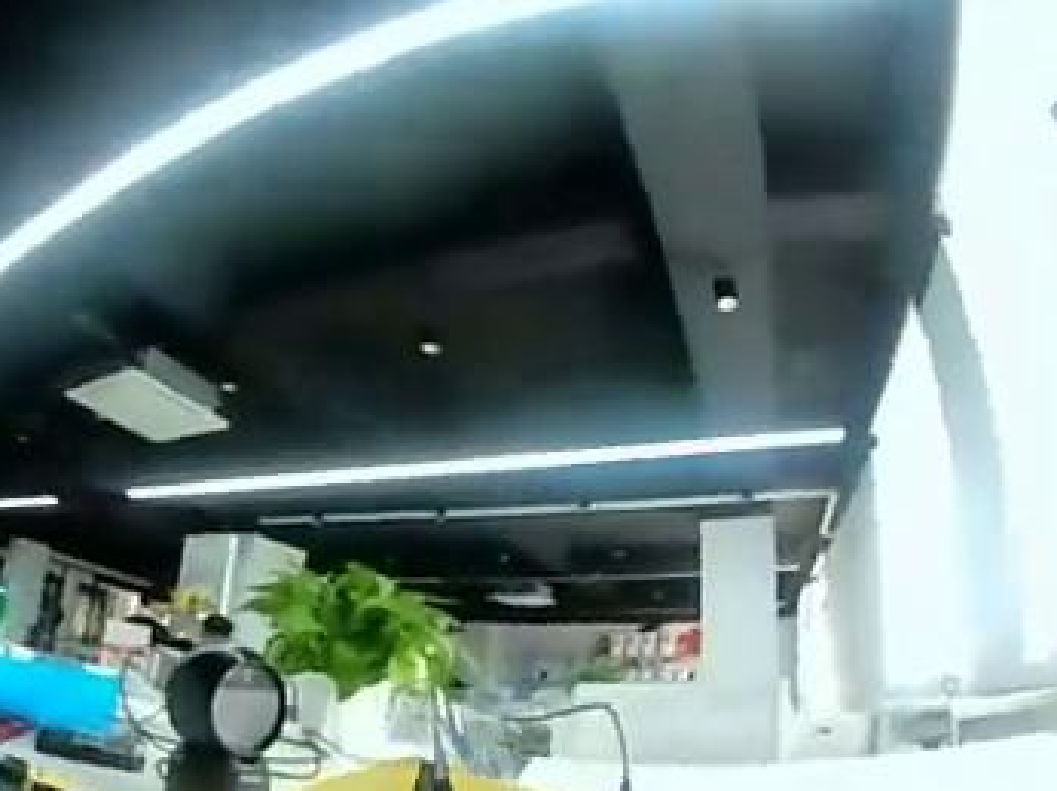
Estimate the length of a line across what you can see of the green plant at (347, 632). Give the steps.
True size ≈ 29.6 cm
Edges: (268, 642), (450, 620)
Size in pixels = √((450 − 268)² + (642 − 620)²) = 183 px
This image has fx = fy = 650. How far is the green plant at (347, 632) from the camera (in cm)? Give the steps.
Distance = focal length × true size ÷ size in pixels = 650 × 29.6 ÷ 183 = 105.1 cm
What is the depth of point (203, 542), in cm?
552.0
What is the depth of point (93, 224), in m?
2.73
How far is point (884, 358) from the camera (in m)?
3.15
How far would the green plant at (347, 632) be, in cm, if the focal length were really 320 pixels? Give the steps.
Distance = focal length × true size ÷ size in pixels = 320 × 29.6 ÷ 183 = 51.8 cm
